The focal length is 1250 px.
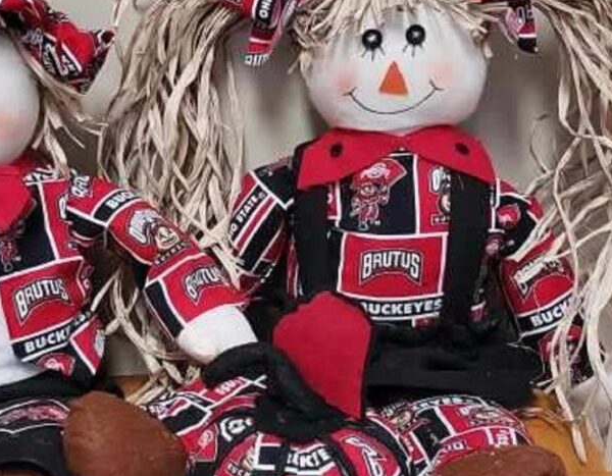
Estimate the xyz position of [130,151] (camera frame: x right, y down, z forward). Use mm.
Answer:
(-113, -56, 802)

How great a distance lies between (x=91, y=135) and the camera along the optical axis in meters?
0.82

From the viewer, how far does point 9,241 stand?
0.72 m

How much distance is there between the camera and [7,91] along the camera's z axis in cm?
71

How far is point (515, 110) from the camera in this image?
84 cm

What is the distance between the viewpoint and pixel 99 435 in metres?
0.63

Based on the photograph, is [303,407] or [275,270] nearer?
[303,407]

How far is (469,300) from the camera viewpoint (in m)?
0.77

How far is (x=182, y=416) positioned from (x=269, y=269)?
128mm

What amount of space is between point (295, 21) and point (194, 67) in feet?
0.23

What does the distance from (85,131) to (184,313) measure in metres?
0.16

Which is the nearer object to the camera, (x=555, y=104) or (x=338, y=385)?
(x=338, y=385)

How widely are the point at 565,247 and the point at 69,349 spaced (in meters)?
0.32

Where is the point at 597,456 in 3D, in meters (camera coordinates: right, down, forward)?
(0.18, 0.13, 0.78)

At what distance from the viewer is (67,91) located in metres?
0.74

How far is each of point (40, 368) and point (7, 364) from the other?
2cm

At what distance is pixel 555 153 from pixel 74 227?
0.32 metres

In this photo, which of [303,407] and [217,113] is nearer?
[303,407]

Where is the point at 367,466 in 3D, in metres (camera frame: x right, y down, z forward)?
(0.03, 0.11, 0.62)

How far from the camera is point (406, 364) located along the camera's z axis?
2.44 ft

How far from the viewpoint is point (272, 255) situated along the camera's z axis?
0.80m
